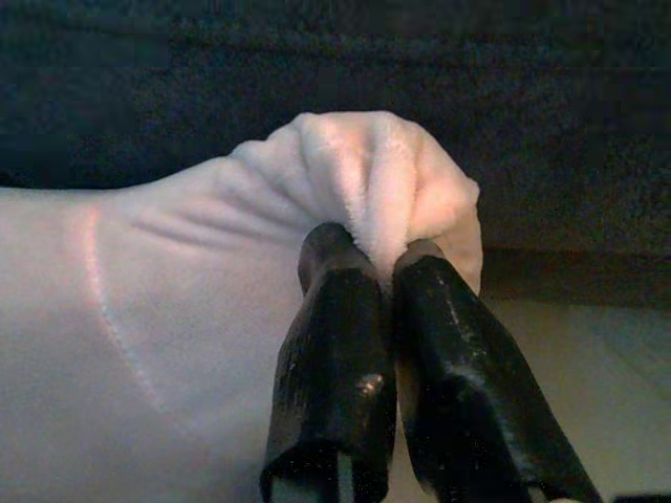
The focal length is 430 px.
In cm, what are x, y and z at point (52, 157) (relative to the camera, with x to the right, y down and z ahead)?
(-10.4, -3.2, 15.4)

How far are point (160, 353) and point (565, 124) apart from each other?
0.130 meters

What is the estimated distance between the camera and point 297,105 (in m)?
0.115

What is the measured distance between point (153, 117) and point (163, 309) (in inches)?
2.44

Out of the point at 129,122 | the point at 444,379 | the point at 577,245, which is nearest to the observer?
the point at 444,379

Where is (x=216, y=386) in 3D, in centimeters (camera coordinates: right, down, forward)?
(-3.2, 3.7, 11.1)

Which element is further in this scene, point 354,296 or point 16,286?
point 16,286

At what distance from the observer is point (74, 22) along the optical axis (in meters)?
0.120

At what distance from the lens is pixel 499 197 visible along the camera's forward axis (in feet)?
0.471

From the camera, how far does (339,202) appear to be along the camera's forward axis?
9.5cm

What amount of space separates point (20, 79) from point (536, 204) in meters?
0.177

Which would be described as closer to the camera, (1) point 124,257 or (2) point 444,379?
(2) point 444,379

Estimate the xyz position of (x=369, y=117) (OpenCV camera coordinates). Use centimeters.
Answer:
(0.8, -3.3, 10.9)

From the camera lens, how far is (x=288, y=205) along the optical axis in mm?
109

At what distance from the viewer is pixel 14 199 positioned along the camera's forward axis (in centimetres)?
13.8

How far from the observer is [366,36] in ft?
0.354

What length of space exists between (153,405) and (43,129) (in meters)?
0.105

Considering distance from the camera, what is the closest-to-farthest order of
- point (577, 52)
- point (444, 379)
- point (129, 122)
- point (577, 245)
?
1. point (444, 379)
2. point (577, 52)
3. point (129, 122)
4. point (577, 245)

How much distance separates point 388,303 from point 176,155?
9.5cm

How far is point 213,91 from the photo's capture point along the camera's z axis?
12.3 centimetres

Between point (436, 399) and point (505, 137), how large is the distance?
9.1cm

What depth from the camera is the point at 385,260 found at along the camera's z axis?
0.080 meters

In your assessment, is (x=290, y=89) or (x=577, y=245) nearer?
(x=290, y=89)
